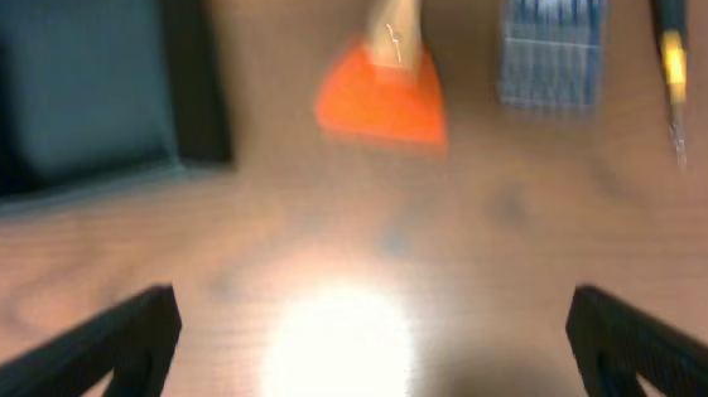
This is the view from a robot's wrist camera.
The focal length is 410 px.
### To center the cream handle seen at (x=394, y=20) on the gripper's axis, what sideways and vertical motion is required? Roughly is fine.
Right: 2 centimetres / up: 4 centimetres

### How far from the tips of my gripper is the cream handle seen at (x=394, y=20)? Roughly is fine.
Roughly 28 centimetres

